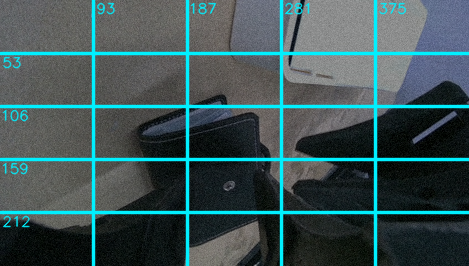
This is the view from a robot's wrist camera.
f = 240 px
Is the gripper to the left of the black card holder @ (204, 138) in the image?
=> nope
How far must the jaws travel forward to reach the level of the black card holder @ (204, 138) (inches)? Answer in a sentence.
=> Counting only the direction the gripper points, the black card holder @ (204, 138) is ahead of the jaw tips by 0.5 in.
